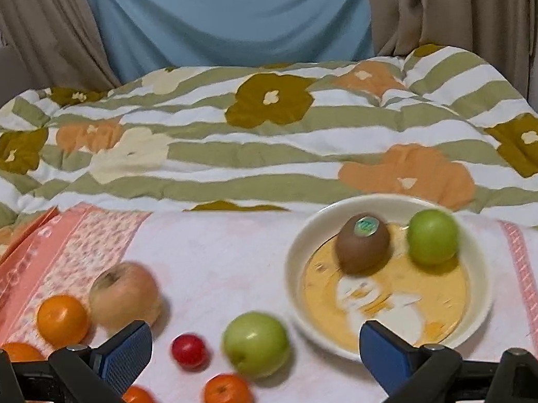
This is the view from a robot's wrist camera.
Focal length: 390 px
**Which one is more distant from the lens: the green apple seen at 257,345 or the green-striped flowered quilt seen at 432,123?**
the green-striped flowered quilt

**I need the width of the green apple seen at 257,345. (in inches)**
2.0 in

